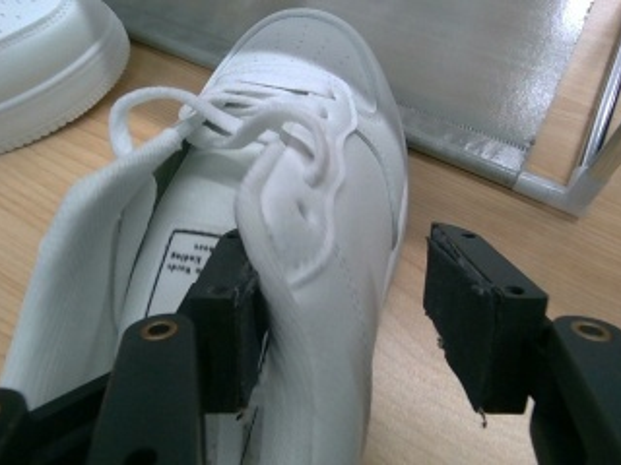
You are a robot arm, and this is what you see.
The spot at (552, 365) is how far from the spot at (596, 51)? (in inches)
Answer: 12.0
How far back from the lens is the spot at (552, 365)? (in inches)
Answer: 2.5
From this vantage point, how far off is the spot at (0, 99)? (in inches)
Answer: 8.9
